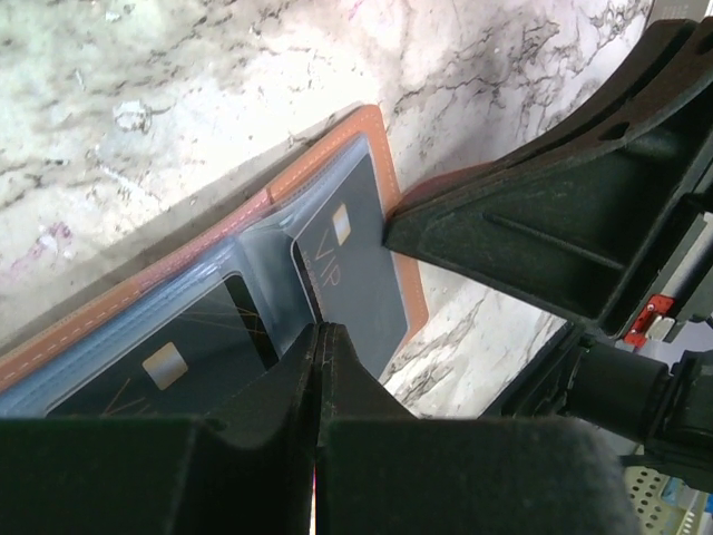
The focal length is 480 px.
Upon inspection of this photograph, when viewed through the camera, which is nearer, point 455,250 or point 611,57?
point 455,250

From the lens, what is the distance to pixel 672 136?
0.486ft

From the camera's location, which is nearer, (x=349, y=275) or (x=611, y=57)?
(x=349, y=275)

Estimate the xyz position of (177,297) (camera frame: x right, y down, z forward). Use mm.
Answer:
(-46, 8, 123)

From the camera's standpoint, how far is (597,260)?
163 mm

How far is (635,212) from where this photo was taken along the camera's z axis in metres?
0.161

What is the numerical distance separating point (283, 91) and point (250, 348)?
0.250ft

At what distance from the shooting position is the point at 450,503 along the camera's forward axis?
3.0 cm

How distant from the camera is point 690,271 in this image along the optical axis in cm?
15.5

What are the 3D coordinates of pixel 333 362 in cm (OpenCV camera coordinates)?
(-0.5, 2.1, 10.6)

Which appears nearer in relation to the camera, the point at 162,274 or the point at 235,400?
the point at 235,400

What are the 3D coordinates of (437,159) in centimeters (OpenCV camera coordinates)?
(3.4, -4.5, 20.6)

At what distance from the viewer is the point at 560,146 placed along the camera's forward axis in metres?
0.172

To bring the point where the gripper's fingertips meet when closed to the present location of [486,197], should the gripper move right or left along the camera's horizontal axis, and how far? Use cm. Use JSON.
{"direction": "right", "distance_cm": 5.4}

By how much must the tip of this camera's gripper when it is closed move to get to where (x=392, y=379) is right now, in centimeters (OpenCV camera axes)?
(2.7, 3.1, 7.2)

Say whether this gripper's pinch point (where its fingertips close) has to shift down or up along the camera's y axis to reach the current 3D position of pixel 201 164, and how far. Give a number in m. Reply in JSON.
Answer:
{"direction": "up", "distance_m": 0.048}

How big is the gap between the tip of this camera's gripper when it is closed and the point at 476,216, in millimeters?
67

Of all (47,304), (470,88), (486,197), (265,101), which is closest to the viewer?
(47,304)

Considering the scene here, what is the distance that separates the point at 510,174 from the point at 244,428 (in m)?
0.125

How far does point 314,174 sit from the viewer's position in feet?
0.502

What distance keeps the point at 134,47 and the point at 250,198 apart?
48mm

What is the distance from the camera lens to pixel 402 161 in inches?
7.47

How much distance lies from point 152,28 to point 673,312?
0.175 m

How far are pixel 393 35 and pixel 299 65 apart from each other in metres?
0.045

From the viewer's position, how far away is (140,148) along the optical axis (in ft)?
0.385

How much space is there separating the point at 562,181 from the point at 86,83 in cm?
13.9

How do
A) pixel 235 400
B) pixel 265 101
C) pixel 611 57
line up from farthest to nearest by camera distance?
pixel 611 57
pixel 265 101
pixel 235 400
